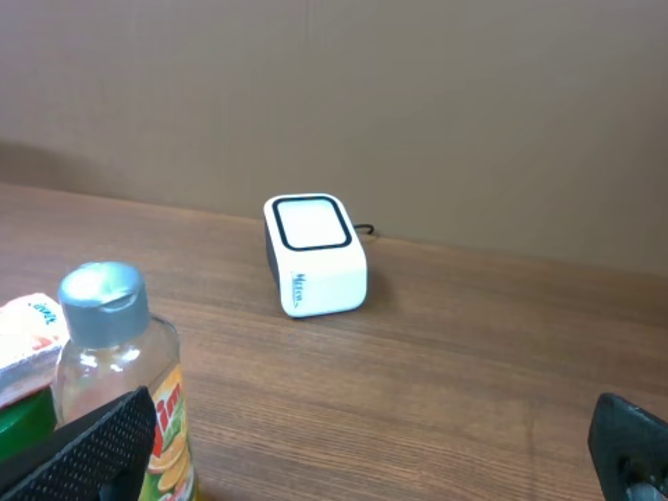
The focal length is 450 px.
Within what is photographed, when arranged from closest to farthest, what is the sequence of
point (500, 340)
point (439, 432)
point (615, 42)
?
point (439, 432) < point (500, 340) < point (615, 42)

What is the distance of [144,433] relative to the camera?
3.72 inches

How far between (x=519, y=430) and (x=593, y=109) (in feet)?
1.266

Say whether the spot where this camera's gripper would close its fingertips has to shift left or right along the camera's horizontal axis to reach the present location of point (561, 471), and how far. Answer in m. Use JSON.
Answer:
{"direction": "right", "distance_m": 0.149}

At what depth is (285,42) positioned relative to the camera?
0.570m

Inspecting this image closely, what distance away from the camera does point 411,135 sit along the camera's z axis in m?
0.576

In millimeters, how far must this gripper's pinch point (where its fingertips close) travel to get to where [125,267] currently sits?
142

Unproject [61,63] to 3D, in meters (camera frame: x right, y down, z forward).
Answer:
(-0.382, -0.265, 0.668)

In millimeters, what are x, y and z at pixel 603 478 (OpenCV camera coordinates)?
(54, 46, 85)

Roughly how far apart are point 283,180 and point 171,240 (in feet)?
0.557

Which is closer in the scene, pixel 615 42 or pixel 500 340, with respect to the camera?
pixel 500 340

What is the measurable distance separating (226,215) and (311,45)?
27.4cm

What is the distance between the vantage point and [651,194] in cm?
52.4

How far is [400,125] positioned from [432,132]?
42 millimetres

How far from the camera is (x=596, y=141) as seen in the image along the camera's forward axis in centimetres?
51.7

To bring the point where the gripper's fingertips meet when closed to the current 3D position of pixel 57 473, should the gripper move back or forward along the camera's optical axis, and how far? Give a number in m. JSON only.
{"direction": "back", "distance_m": 0.024}

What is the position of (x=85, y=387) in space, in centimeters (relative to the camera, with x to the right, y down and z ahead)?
(-10.2, 5.7, 19.6)

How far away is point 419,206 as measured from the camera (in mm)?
613

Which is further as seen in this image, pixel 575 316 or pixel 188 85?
pixel 188 85

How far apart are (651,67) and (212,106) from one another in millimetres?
545

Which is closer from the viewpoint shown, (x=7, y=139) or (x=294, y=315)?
(x=294, y=315)

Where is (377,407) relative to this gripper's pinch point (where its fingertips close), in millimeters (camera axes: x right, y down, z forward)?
(27, 87, 256)

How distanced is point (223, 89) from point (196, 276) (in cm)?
26.2

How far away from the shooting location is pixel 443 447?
1.033ft

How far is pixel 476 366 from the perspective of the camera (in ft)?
1.296

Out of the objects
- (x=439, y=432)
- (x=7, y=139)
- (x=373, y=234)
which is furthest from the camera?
(x=7, y=139)

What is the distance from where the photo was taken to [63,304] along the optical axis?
0.185 m
